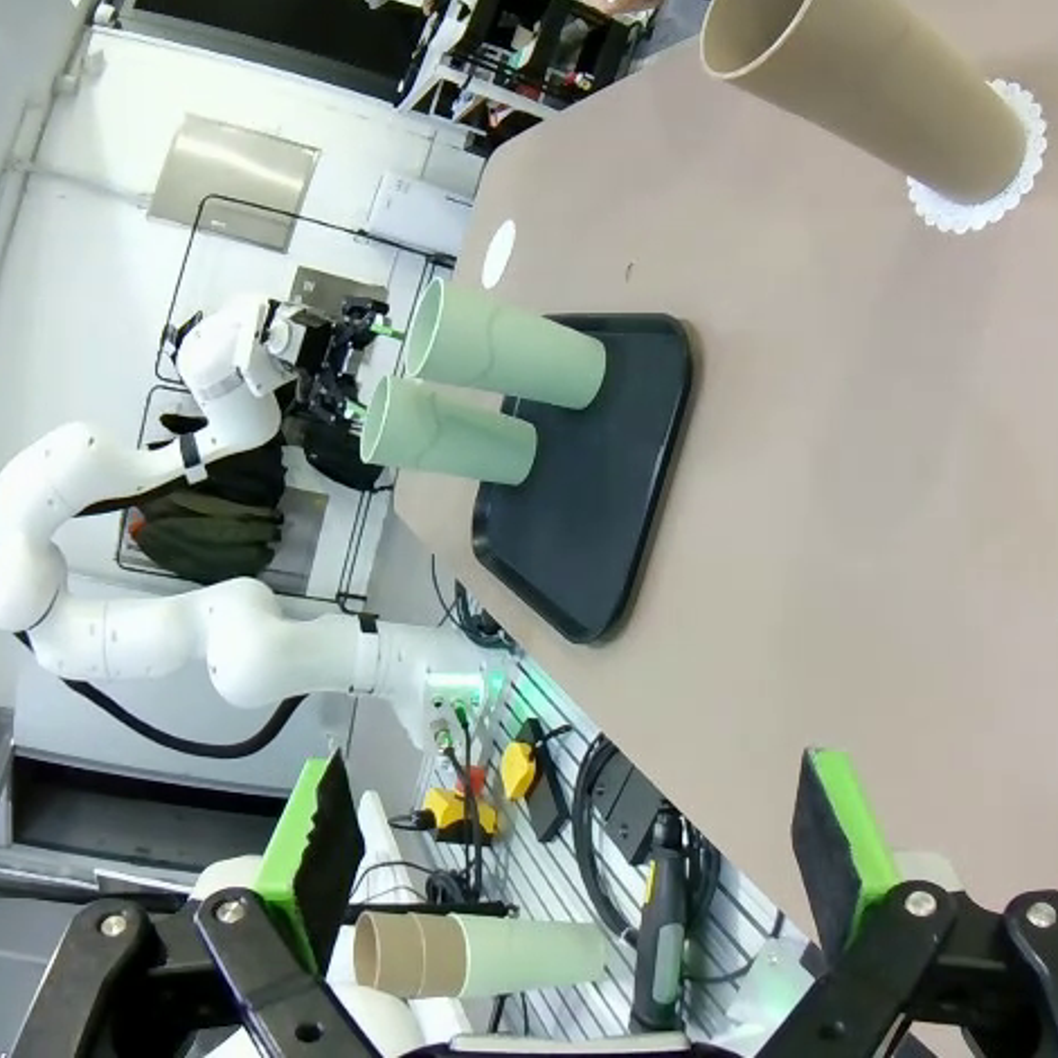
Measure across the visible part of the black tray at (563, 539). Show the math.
Actual size ≈ 26.3 cm
Edges: (538, 610), (620, 315)
Size in the image = sqrt((620 - 538)^2 + (610 - 315)^2) = 306 px
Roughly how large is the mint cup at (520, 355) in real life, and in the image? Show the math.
Actual size ≈ 17.6 cm
Edges: (410, 323), (602, 379)
Size in the image = sqrt((602 - 410)^2 + (379 - 323)^2) = 200 px
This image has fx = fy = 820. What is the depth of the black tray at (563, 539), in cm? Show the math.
Depth = focal length * actual size / size in the image = 820 * 26.3 / 306 = 70.5 cm
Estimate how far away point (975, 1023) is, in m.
0.088
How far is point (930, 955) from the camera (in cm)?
8.4
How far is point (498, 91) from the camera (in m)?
2.879
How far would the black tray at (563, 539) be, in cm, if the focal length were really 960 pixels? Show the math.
Depth = focal length * actual size / size in the image = 960 * 26.3 / 306 = 82.5 cm
